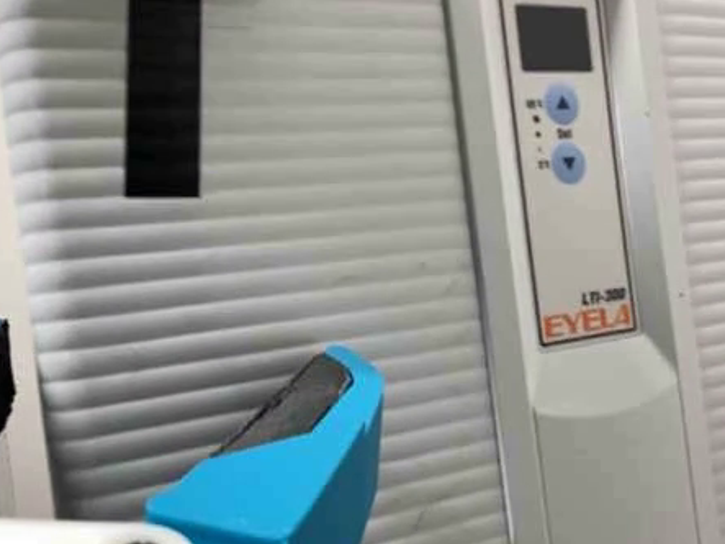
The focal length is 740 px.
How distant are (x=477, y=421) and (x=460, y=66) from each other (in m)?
0.094

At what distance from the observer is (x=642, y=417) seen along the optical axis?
0.687 feet

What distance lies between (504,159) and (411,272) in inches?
1.68

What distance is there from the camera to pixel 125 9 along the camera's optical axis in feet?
0.551

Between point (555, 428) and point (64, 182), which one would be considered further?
point (555, 428)

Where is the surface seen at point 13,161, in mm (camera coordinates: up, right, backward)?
(24, -75, -161)

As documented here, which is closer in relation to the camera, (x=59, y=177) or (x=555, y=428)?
(x=59, y=177)

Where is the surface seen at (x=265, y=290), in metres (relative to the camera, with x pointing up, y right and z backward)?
(-0.005, -0.023, -0.176)

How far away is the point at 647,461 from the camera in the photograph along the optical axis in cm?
20.9

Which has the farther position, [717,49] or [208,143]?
[717,49]

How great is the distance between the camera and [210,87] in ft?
0.572

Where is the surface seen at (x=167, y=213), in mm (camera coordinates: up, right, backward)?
(13, -44, -169)

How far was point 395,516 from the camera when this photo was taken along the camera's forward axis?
18.5 centimetres

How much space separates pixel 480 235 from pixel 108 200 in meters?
0.093

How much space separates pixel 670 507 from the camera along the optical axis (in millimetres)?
211

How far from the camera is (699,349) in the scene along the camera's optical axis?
8.70 inches

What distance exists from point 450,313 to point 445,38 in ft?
0.239

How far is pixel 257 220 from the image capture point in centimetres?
17.6

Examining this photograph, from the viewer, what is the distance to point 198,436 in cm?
16.9

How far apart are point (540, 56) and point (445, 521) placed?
13.0cm

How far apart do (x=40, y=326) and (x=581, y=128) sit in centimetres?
15.2
